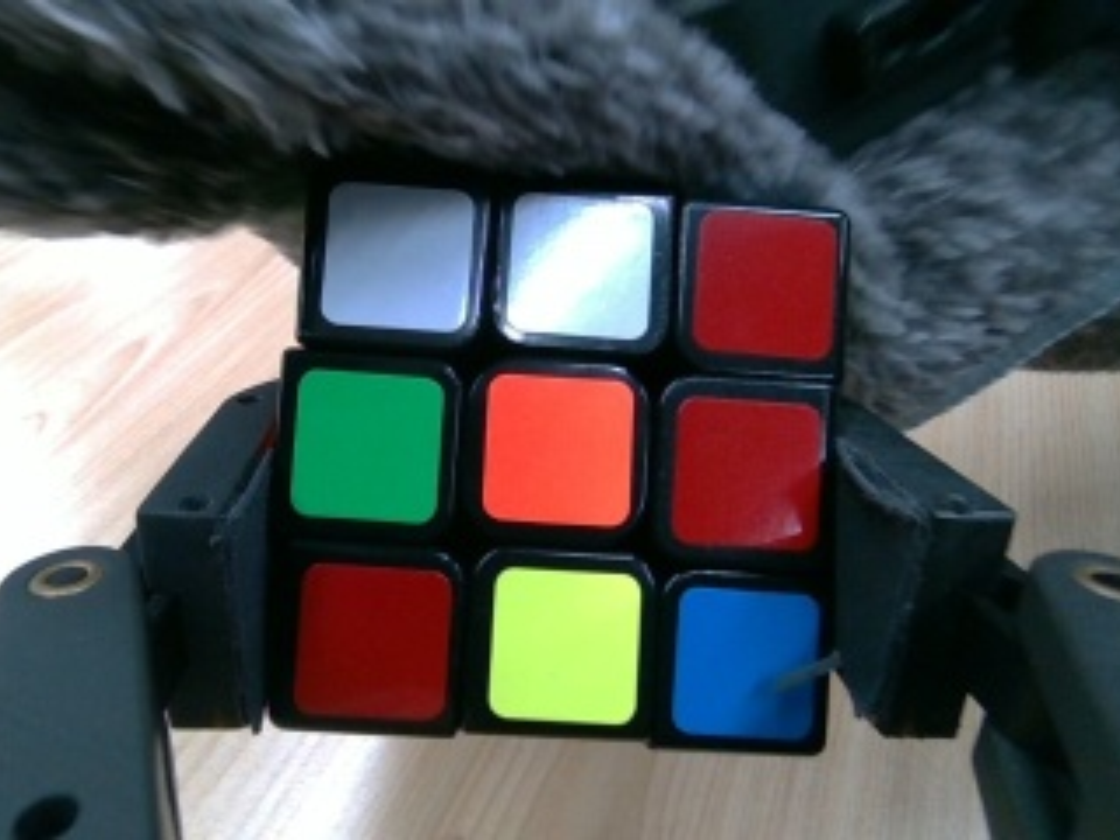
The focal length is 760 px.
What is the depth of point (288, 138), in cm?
9.4
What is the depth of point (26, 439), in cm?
26.3
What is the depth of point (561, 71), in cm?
9.5
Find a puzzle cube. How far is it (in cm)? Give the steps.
Pixel: (565, 470)
Edges: (279, 450), (828, 475)
Size in the image = √((828 - 279)² + (475 - 450)²) = 550 px
Actual size ≈ 6.3 cm
Distance from the camera = focal length × actual size / size in the image = 760 × 6.3 / 550 = 8.7 cm
